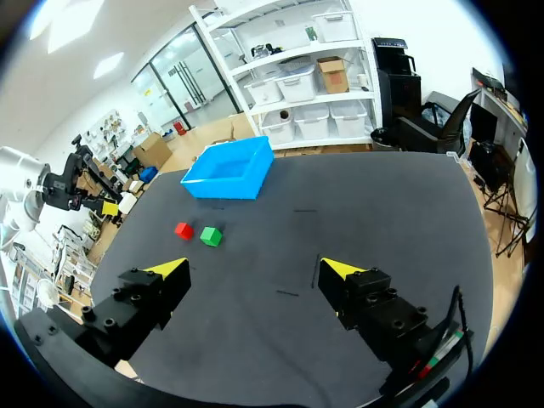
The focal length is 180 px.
Seen from the camera, the point at [116, 161] lies at a depth of 306 centimetres.
Comparing the point at [138, 166] and the point at [280, 180], the smaller distance from the camera belongs to the point at [280, 180].
For the point at [154, 91] versus the point at [338, 342], closer to the camera is the point at [338, 342].
The distance from the point at [154, 91] to the point at [138, 166] is 188 centimetres.
The depth at the point at [194, 116] is 368 centimetres.
